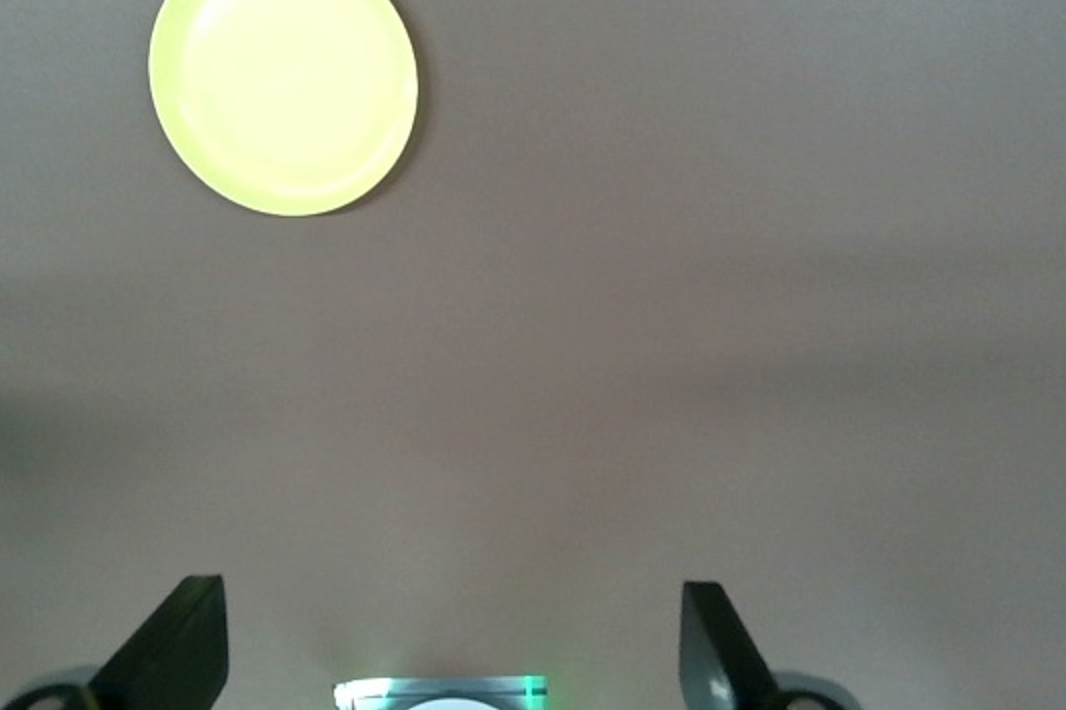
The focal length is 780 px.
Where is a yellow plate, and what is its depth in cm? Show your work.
Pixel: (283, 75)
Edge pixels: (151, 77), (417, 77)
Span in the image = 417 − 151 = 266 px
Physical span ≈ 18.5 cm
Distance from the camera = focal length × physical span / span in the image = 780 × 18.5 / 266 = 54.2 cm
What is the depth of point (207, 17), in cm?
53.4
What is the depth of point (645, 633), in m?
0.701
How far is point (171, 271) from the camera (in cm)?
59.6
